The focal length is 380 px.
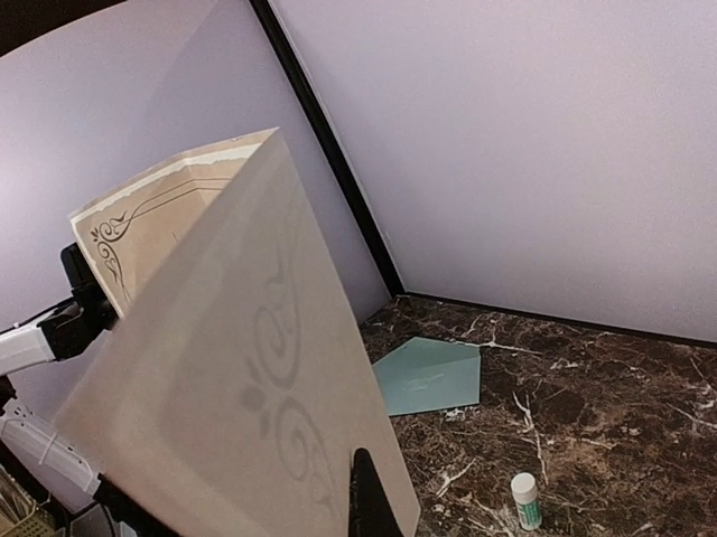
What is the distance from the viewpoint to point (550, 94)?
436mm

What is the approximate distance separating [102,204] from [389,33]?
60.0cm

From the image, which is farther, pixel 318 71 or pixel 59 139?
pixel 318 71

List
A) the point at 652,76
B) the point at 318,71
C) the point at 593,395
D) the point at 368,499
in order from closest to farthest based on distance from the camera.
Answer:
the point at 368,499 → the point at 652,76 → the point at 593,395 → the point at 318,71

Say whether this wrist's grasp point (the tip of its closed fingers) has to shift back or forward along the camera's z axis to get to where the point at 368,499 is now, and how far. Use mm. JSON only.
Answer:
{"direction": "back", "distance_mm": 25}

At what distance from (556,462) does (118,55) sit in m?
1.021

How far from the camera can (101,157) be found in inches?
24.61

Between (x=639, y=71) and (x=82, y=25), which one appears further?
(x=82, y=25)

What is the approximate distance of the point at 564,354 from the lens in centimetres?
52.0

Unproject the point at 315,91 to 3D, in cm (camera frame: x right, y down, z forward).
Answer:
(-7.7, -42.1, 84.0)

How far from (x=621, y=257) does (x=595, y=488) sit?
0.329 metres

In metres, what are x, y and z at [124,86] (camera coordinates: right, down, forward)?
(-0.455, -0.374, 0.633)

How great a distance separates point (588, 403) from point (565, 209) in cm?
28.4

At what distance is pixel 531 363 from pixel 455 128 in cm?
40.3

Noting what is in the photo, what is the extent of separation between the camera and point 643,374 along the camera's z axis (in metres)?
0.402

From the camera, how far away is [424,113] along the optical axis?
637mm

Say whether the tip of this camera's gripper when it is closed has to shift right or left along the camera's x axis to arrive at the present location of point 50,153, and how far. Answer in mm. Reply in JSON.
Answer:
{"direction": "left", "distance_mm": 574}

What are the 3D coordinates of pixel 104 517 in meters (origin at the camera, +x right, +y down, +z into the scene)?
(-0.503, 0.513, 0.568)

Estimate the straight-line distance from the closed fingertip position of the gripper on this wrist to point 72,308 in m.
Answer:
0.465

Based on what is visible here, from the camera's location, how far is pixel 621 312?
1.672 feet

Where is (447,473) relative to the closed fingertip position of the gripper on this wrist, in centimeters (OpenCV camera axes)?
(12.8, 21.1, 34.3)

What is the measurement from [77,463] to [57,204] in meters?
0.470

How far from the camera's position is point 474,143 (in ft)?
1.933

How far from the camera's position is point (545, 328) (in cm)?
59.6

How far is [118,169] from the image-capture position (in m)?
0.646

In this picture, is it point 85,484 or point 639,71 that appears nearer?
point 639,71

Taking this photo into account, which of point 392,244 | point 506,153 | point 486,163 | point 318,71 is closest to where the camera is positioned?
point 506,153
